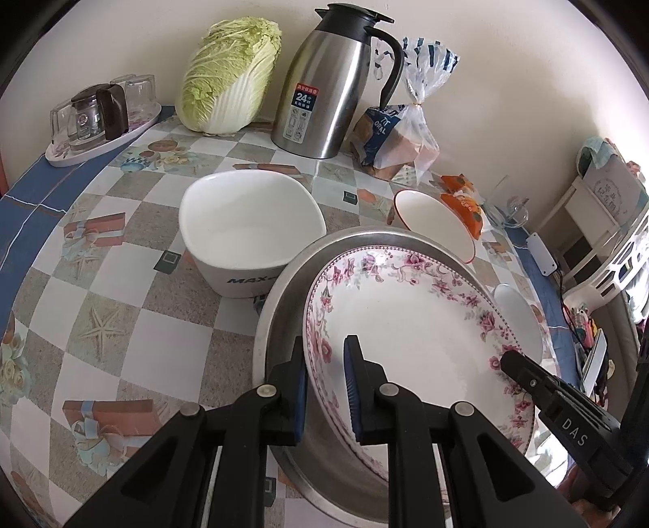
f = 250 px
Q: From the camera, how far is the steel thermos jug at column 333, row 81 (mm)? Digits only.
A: 279
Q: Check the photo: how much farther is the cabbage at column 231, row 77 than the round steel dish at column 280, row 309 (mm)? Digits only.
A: 107
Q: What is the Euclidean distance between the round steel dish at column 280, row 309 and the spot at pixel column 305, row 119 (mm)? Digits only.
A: 319
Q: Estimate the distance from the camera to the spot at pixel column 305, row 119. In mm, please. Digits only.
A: 323
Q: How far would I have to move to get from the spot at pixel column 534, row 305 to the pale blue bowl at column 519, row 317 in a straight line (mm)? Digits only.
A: 185
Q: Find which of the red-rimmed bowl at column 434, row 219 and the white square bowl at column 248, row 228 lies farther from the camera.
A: red-rimmed bowl
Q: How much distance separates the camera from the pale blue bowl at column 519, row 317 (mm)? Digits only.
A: 255
